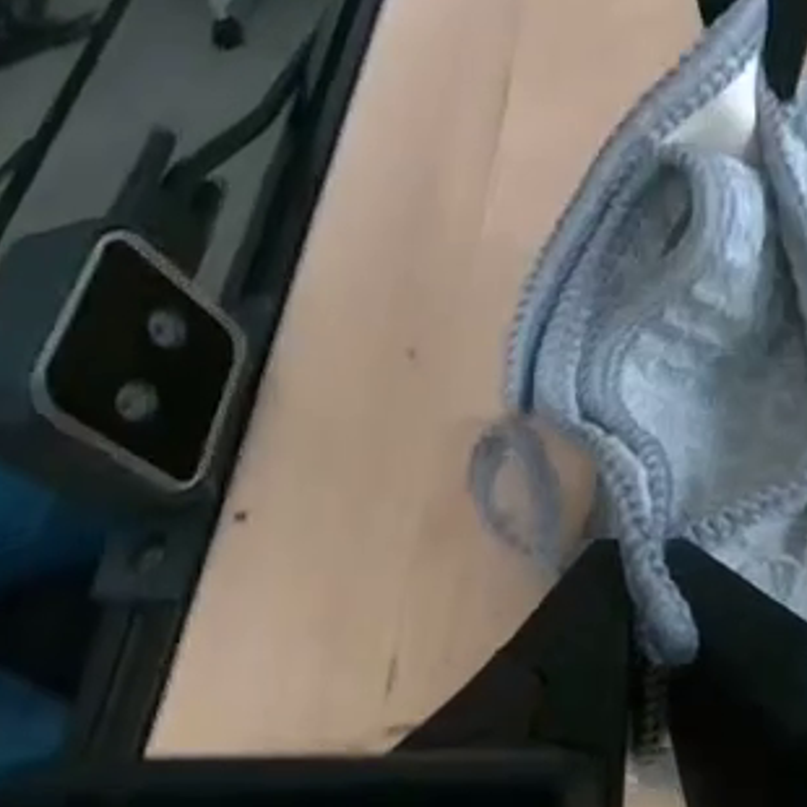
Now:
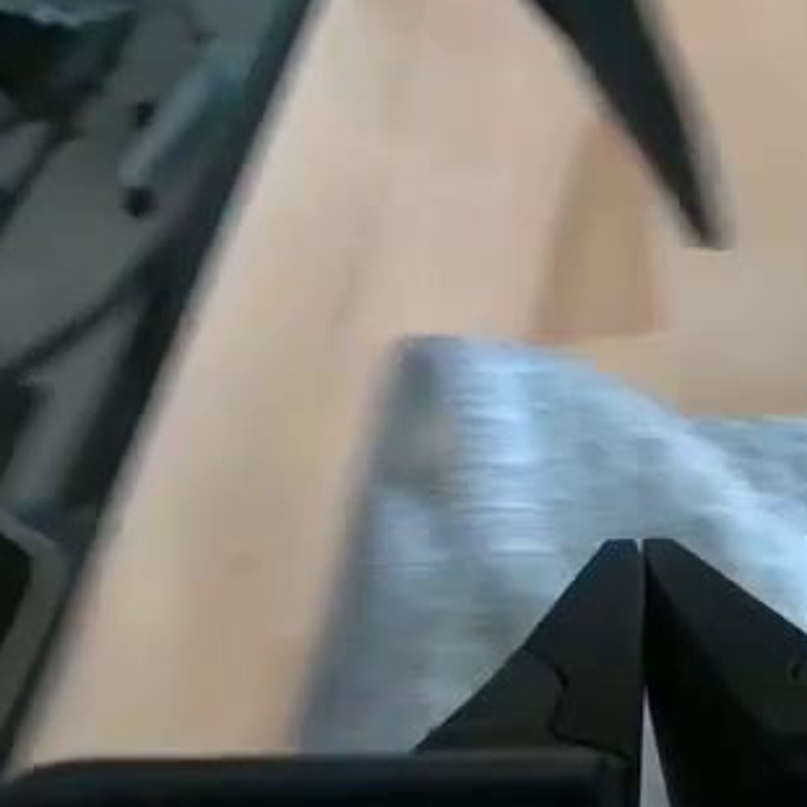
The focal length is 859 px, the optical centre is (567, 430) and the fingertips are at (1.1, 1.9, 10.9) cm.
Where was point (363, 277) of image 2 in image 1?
[514, 68]
